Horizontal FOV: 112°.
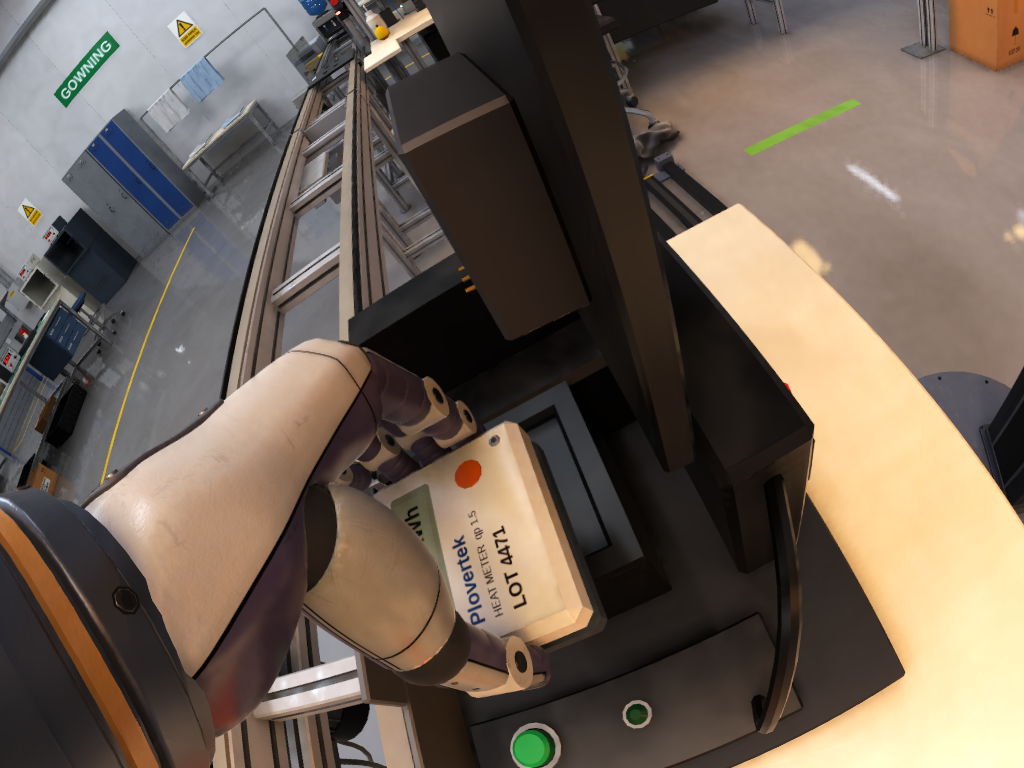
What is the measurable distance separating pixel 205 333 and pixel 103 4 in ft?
17.47

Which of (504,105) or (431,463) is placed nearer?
(504,105)

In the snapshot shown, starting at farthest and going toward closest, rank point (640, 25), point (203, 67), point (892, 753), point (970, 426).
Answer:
1. point (203, 67)
2. point (640, 25)
3. point (970, 426)
4. point (892, 753)

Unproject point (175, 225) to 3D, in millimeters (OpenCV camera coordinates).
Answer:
(-4625, -2178, 5917)

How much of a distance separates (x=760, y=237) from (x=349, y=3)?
96.44 inches

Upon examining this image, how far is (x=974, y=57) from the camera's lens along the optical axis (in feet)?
4.70

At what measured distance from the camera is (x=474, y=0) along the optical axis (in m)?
0.08

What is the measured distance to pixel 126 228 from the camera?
18.519 feet

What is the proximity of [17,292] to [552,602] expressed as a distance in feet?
32.78

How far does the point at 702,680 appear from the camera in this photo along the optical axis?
22.7 cm

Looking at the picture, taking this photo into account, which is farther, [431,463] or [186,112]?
[186,112]

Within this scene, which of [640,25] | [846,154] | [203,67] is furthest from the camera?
[203,67]

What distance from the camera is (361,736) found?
117.0 cm

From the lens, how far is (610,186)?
84mm

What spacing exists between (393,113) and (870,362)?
1.129ft

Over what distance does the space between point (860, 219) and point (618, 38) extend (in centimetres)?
165.7

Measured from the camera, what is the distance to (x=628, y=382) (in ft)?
0.50

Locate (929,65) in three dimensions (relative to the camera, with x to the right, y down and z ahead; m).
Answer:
(1.965, -1.499, 1.566)

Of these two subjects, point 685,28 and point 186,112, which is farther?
point 186,112

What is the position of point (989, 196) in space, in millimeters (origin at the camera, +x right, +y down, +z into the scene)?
(1599, -628, 1145)

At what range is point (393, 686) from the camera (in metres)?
0.25

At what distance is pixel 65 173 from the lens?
509.1 centimetres

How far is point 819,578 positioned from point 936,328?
1.29 metres
